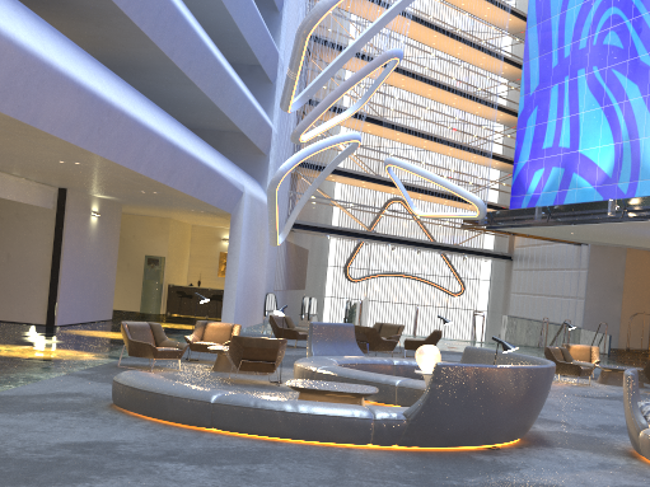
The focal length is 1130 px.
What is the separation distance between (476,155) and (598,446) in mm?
45102

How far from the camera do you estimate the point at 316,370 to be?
1748cm

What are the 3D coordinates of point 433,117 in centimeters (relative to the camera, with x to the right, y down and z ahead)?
(520, -603, 5414)

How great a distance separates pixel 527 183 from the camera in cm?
4115

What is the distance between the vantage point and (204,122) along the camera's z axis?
3894 centimetres

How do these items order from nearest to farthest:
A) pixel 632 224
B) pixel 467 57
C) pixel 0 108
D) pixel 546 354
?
pixel 0 108
pixel 546 354
pixel 632 224
pixel 467 57

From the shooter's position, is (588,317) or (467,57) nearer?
(588,317)

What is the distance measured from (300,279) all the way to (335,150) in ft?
29.3

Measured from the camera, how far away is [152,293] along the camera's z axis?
40156mm

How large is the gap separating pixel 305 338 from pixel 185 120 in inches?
519

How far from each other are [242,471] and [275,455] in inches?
40.6

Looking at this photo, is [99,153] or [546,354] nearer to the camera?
[99,153]

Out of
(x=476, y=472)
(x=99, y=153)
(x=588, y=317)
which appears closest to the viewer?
(x=476, y=472)

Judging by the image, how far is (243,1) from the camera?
3091 centimetres

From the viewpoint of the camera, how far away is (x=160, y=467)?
9848mm

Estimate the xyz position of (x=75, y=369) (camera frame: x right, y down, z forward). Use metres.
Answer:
(-3.93, 1.99, 17.95)

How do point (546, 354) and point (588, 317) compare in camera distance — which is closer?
point (546, 354)

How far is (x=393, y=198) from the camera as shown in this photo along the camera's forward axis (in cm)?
6003

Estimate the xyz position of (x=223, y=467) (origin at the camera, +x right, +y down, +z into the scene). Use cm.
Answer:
(-91, 201, 1011)

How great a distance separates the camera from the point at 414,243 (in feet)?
175

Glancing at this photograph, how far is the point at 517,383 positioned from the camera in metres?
12.6

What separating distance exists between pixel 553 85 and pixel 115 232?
54.2 feet

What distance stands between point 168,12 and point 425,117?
32.8 m
